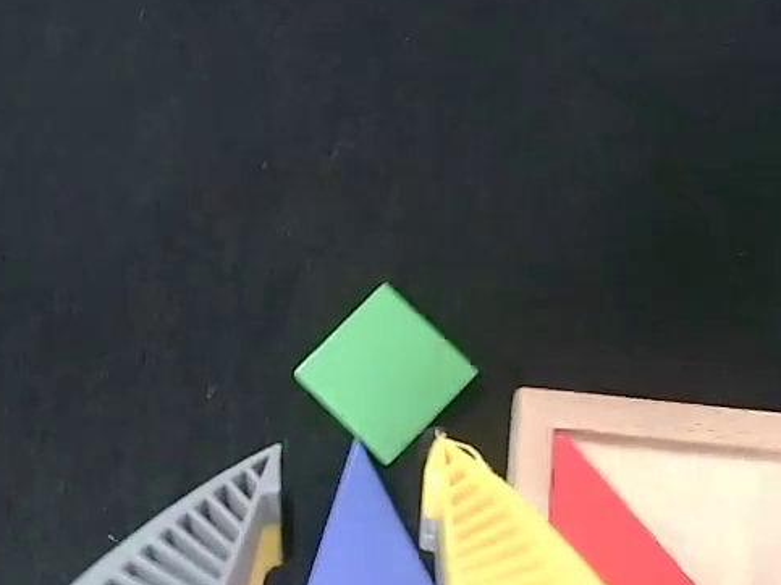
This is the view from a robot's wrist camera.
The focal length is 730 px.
Question: Give me the width of the green square, please.
Answer: 3.4 centimeters.

Question: What depth does the camera see the green square at?
Answer: 18.9 centimeters.

